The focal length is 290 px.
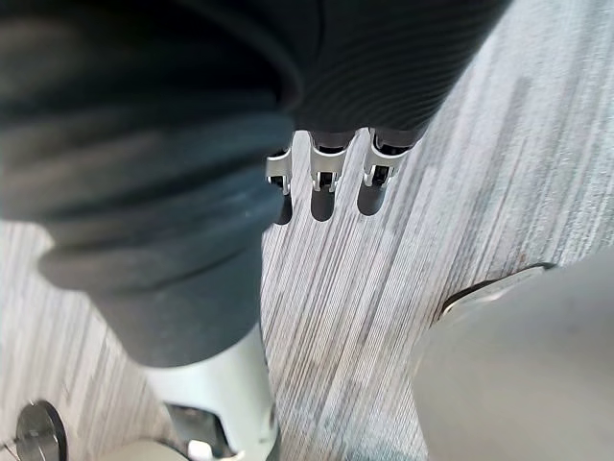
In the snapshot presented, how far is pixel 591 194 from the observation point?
42.0cm

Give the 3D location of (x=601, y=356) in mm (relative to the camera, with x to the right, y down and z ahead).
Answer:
(123, 47, 115)

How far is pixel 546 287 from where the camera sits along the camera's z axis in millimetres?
152

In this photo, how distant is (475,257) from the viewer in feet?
1.588

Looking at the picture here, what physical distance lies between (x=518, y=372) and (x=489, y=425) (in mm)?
29

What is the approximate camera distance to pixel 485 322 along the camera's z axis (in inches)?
6.55

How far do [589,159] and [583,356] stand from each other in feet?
1.523

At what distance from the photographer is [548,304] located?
0.474ft

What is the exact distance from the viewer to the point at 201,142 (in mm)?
45

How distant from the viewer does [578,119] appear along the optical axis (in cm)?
42.8

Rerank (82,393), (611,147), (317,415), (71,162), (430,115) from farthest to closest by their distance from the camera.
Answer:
(82,393) → (317,415) → (611,147) → (430,115) → (71,162)

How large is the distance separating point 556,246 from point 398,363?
31.6 centimetres

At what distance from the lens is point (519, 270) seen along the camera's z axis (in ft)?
1.500

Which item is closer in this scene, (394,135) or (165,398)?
(165,398)

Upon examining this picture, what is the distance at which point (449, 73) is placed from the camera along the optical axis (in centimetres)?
6.6

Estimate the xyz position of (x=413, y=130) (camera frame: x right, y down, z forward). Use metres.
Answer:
(0.039, -0.038, 0.099)

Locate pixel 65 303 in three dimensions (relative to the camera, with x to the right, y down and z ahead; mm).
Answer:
(-866, 226, 1054)

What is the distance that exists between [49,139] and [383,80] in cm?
6.2

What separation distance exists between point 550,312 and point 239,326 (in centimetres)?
15.7

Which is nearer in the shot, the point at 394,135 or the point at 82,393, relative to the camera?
the point at 394,135

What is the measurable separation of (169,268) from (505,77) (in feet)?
2.024

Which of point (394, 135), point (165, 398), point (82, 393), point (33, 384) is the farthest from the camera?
point (33, 384)
